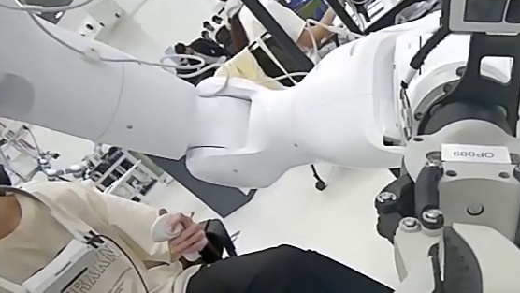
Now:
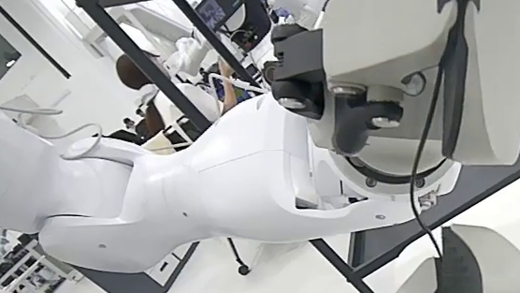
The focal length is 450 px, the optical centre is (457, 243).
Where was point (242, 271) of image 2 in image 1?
[319, 186]
